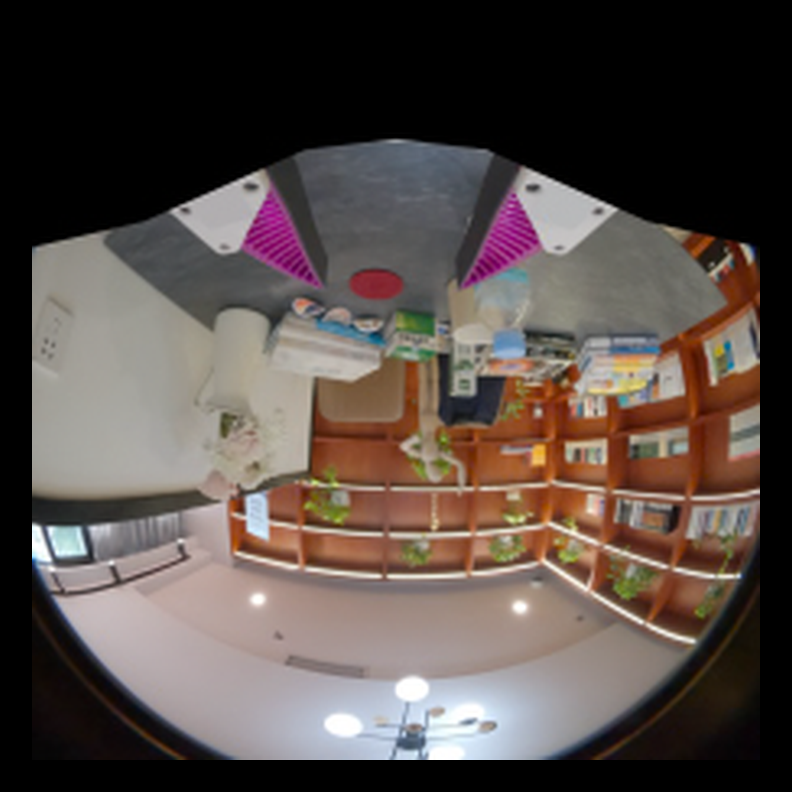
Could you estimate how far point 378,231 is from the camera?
312 mm
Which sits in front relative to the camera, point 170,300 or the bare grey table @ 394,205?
the bare grey table @ 394,205
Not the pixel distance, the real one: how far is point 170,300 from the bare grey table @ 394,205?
474 mm
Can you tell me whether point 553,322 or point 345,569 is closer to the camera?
point 553,322
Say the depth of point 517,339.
248 mm
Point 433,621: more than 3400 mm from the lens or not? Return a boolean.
false
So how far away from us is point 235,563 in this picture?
2267 mm
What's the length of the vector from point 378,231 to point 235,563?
3241 mm
